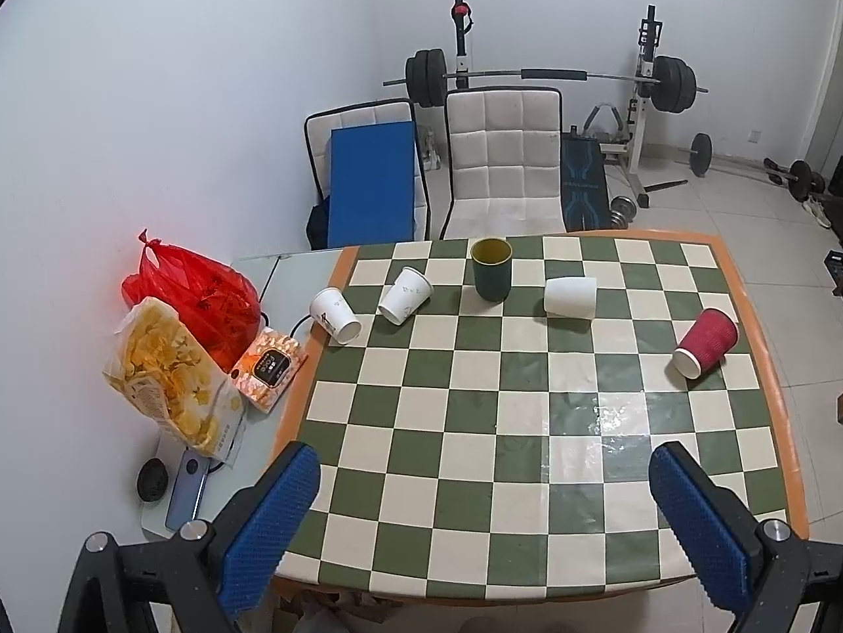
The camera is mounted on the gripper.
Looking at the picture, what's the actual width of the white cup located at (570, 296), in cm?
Best guess: 9.2 cm.

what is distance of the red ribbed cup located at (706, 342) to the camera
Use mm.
Somewhere near 592 mm.

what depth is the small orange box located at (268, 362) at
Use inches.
It's roughly 25.2 in from the lens.

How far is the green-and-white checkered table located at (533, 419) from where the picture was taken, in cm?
It's about 61.3 cm away.

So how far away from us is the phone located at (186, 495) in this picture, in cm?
It's 52.9 cm away.

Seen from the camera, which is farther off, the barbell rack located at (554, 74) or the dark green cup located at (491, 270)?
The more distant is the barbell rack.

